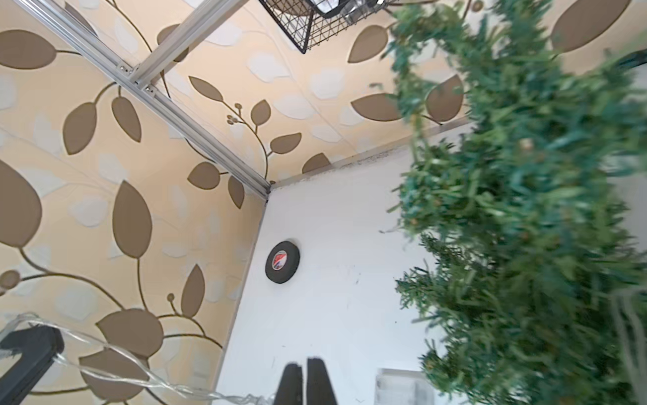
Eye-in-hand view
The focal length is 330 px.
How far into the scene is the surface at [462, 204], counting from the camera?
around 14.2 centimeters

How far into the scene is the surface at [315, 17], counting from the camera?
around 40.9 centimeters

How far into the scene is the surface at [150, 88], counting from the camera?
around 72.0 centimeters

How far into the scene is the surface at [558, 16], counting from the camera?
around 51.1 centimeters

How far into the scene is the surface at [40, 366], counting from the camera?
around 18.9 centimeters

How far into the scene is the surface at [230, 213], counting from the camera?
around 88.1 centimeters

